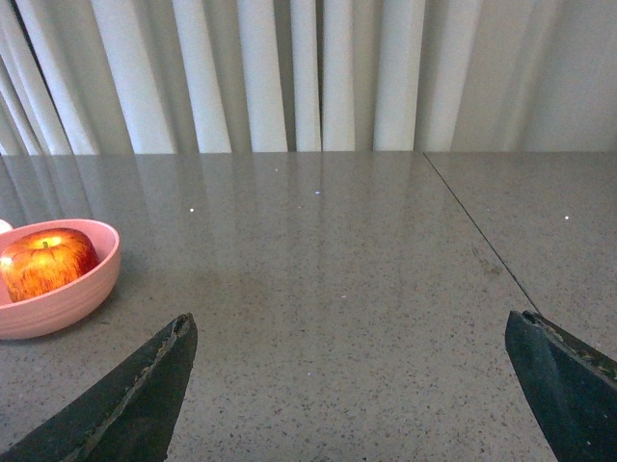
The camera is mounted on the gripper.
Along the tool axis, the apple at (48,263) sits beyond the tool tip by 0.17 metres.
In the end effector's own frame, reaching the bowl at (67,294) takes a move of 0.19 metres to the left, 0.11 metres down and 0.15 metres forward.
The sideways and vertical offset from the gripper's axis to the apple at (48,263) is 0.21 metres to the left and 0.10 metres down.
